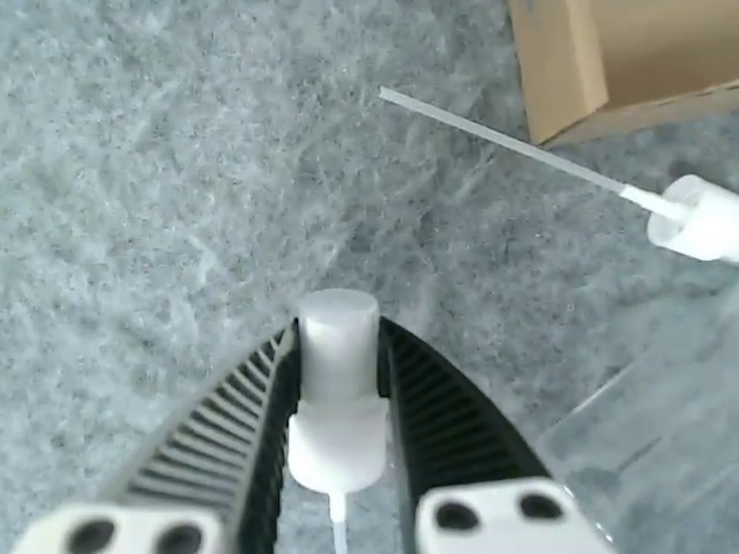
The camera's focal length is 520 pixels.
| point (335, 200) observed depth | 16.7 cm. |
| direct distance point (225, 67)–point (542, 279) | 12.1 cm. |
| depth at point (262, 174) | 16.8 cm. |
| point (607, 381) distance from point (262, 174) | 12.9 cm. |
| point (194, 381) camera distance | 17.7 cm. |
